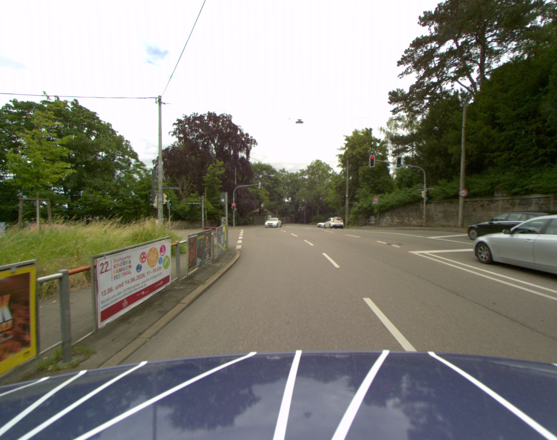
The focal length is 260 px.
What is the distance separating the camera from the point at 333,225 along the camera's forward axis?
3179cm

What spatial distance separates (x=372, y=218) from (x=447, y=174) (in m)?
12.1

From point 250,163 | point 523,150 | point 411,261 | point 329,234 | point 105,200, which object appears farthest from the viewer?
point 250,163

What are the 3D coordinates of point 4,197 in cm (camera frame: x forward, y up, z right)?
(2332, 184, -2241)

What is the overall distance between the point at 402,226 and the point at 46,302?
89.0 ft

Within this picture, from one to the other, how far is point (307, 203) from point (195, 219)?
128 ft

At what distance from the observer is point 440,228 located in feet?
69.1

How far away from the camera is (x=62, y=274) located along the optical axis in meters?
5.49

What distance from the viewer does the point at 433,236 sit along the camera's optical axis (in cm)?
1614

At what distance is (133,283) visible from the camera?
400 cm

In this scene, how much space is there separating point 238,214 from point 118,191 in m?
16.5

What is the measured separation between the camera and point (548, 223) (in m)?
5.49

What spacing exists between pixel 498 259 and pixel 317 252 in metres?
6.84

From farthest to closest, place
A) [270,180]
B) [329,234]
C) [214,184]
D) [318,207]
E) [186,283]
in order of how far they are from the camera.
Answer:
[318,207] → [270,180] → [214,184] → [329,234] → [186,283]

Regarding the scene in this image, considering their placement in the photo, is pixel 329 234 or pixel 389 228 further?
pixel 389 228

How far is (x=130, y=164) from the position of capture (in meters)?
32.5

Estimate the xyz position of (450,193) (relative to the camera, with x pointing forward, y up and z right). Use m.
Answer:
(20.01, 2.15, 14.18)

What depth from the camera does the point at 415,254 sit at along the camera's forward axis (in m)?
10.3

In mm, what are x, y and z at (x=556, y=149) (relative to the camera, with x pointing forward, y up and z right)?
(13844, 4158, 16375)

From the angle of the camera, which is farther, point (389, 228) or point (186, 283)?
point (389, 228)

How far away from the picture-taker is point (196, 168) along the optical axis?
121 ft

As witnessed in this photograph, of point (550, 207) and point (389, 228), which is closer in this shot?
point (550, 207)

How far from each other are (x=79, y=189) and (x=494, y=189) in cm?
3532
